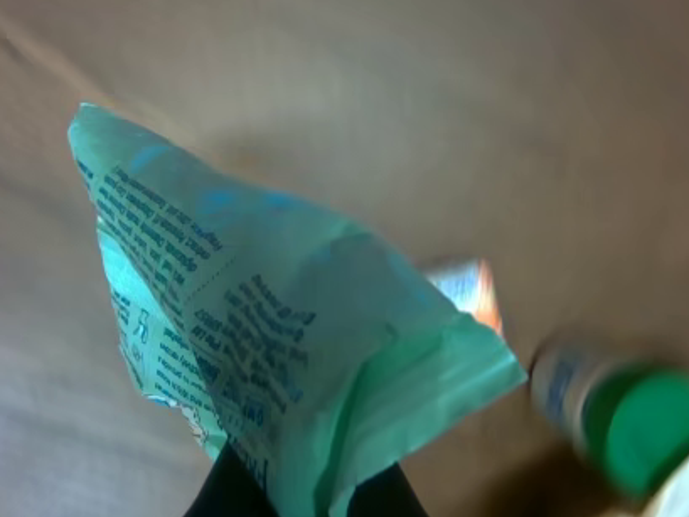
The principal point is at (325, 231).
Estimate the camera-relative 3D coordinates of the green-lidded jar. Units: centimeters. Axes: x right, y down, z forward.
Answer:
(16.1, 9.4, 28.1)
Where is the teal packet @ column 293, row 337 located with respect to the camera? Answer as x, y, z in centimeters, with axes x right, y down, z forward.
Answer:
(-0.4, 1.5, 7.6)
